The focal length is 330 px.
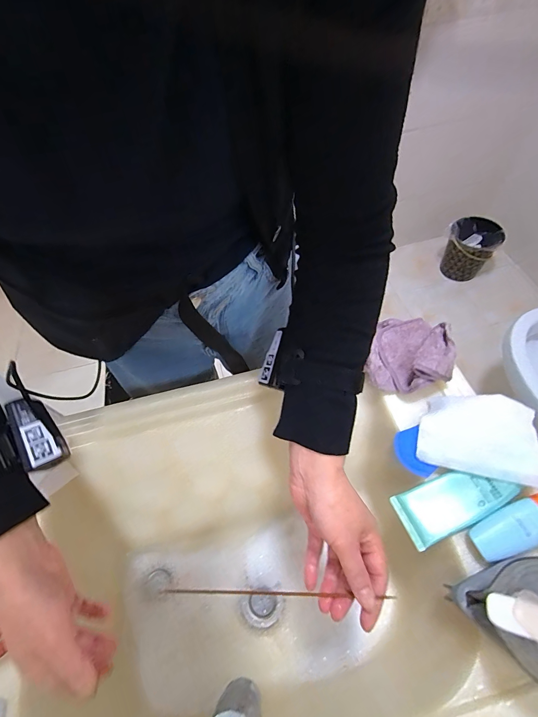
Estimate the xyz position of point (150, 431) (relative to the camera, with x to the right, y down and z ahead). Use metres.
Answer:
(-0.168, 0.104, 0.466)

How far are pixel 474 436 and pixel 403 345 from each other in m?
0.151

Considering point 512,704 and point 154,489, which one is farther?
point 154,489

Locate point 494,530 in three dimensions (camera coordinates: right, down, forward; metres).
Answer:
(0.240, 0.183, 0.348)

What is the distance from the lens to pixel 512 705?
0.939ft

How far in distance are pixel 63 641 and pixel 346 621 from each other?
0.350m

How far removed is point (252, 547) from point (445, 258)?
5.193 feet

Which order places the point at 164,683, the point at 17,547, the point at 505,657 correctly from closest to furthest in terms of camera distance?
the point at 17,547, the point at 505,657, the point at 164,683

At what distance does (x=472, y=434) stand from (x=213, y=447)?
1.128ft

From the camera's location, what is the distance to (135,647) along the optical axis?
0.434 meters

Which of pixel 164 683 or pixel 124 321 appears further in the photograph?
pixel 164 683

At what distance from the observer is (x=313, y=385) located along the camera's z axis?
30.1 centimetres

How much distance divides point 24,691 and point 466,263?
179.1 centimetres

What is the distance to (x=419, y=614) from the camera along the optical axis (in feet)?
1.365

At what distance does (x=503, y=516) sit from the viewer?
35.5 centimetres

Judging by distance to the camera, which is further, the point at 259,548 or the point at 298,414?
the point at 259,548

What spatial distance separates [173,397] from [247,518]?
22.9 centimetres

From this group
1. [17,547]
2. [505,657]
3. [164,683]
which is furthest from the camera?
[164,683]

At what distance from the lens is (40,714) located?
13.13 inches

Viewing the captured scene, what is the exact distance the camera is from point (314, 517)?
30.1 centimetres

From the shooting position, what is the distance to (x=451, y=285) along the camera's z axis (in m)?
1.602

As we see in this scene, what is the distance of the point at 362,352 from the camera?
0.314m

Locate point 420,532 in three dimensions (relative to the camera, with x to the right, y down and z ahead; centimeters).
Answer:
(17.4, 20.0, 37.6)
